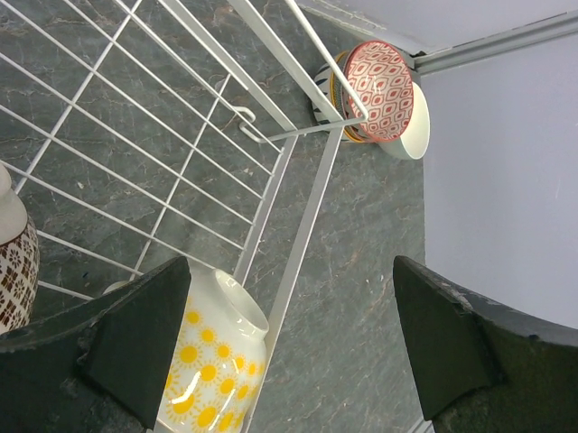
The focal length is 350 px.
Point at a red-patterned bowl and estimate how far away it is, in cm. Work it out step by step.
Pixel: (376, 69)
Edges: (369, 42), (395, 139)
Apparent size = √((395 - 369)² + (139 - 42)²) = 100 px
Actual size ≈ 11.8 cm
Depth = focal length × actual size / apparent size = 350 × 11.8 / 100 = 41.3 cm
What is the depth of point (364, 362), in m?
0.554
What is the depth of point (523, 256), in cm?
63.7
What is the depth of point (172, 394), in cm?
17.2
